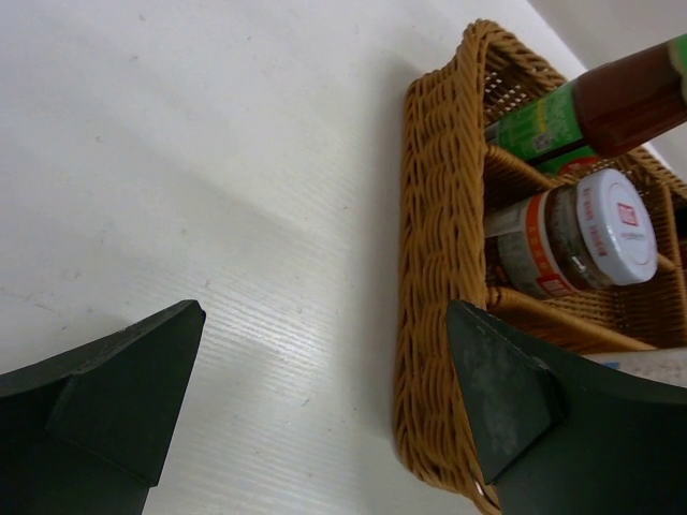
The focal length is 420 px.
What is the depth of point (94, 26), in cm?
19.0
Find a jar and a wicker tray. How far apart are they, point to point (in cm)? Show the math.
Jar: pixel (581, 236), depth ≈ 20.7 cm
Wicker tray: pixel (458, 177), depth ≈ 22.6 cm
Offset in the image plane ≈ 6.5 cm
Depth offset = 22.6 - 20.7 = 1.9 cm
Distance = sqrt(offset in the image plane^2 + depth offset^2) = sqrt(6.5^2 + 1.9^2) = 6.8 cm
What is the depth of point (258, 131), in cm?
22.6
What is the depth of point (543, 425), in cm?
8.0
